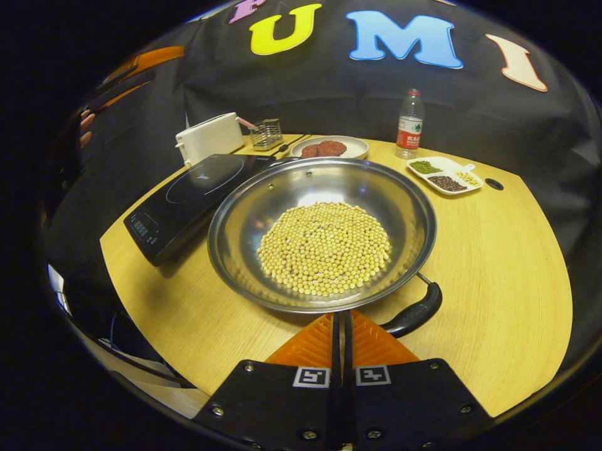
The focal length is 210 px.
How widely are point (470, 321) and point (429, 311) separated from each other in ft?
0.335

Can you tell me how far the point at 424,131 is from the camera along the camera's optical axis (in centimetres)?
46.0

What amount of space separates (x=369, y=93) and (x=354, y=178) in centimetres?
44.1

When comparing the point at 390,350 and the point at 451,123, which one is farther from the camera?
the point at 451,123

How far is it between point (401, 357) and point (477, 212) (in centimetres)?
34.8

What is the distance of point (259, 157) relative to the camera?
447 mm

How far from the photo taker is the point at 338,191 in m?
0.308

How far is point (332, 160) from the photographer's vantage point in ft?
0.984

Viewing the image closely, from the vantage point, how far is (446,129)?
412mm

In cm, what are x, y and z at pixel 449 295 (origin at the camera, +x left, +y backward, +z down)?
(-17.2, -17.6, 9.6)

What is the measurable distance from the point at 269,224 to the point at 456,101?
619 millimetres

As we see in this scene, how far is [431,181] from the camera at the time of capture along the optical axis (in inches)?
13.14

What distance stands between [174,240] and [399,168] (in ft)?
1.632

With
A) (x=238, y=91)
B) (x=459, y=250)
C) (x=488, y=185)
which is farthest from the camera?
(x=238, y=91)

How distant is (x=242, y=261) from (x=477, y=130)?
68.7 cm

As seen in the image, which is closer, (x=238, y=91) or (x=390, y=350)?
(x=390, y=350)

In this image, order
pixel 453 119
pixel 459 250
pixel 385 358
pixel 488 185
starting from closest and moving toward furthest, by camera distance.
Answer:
pixel 385 358, pixel 459 250, pixel 488 185, pixel 453 119

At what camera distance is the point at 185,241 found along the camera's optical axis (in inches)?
11.63

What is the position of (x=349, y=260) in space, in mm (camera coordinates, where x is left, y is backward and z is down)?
(-58, -232, 48)

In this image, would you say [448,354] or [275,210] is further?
[275,210]

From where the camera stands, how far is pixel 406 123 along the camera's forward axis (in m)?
0.388

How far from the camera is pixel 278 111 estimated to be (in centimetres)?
66.8

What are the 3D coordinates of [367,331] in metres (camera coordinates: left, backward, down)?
(-0.039, -0.107, 0.077)
